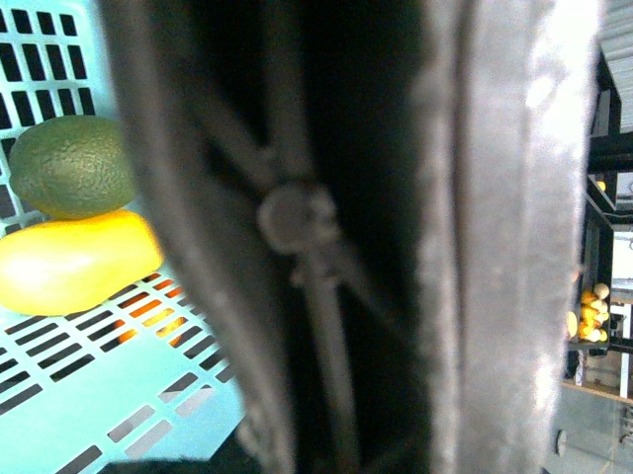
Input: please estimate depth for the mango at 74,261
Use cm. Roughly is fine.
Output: 24 centimetres
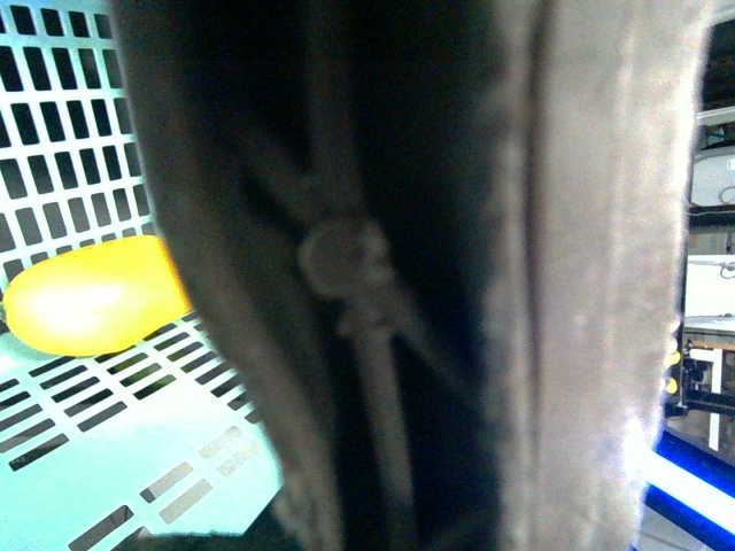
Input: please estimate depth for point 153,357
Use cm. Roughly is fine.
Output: 27 centimetres
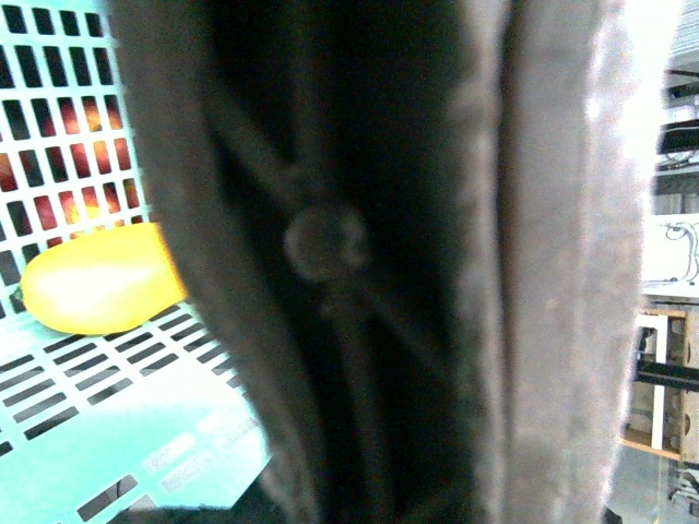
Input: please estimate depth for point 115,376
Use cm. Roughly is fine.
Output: 24 centimetres
